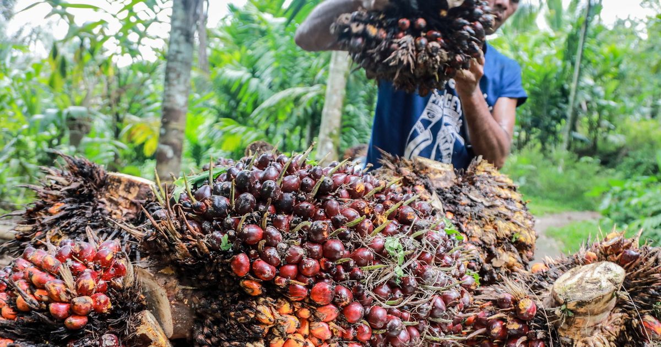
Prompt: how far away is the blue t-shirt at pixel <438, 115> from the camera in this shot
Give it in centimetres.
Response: Estimated at 120.7 centimetres.

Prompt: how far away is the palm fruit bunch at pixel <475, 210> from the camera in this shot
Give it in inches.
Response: Estimated at 36.8 inches.

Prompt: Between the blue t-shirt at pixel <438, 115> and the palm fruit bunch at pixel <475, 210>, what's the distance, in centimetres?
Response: roughly 34.6 centimetres

